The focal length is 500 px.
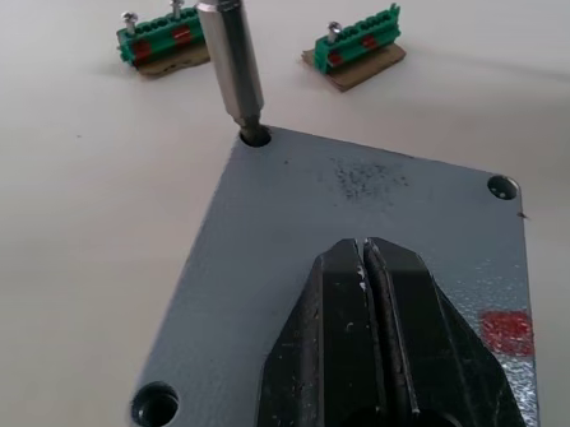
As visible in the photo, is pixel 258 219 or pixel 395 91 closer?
pixel 258 219

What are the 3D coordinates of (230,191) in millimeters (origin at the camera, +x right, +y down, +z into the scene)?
(-12, -5, 114)

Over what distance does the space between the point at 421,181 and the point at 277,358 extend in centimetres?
6.3

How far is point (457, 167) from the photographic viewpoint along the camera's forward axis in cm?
12.2

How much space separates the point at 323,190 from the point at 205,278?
0.034 meters

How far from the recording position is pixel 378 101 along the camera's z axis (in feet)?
0.754

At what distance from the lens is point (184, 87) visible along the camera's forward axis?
0.741ft

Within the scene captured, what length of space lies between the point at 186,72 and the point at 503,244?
6.68 inches

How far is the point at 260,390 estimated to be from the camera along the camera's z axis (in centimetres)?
6.7

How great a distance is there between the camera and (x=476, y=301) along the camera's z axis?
0.100 metres

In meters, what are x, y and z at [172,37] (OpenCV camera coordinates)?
(-0.048, -0.076, 0.219)

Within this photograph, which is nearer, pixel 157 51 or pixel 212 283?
pixel 212 283

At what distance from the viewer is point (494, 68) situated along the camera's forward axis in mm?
252

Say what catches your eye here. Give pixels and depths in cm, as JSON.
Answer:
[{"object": "speckled grey lid", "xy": [413, 210], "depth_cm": 11.3}]

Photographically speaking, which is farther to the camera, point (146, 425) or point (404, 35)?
point (404, 35)

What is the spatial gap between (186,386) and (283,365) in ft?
0.086

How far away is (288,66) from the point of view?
0.239 m

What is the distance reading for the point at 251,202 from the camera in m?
0.113
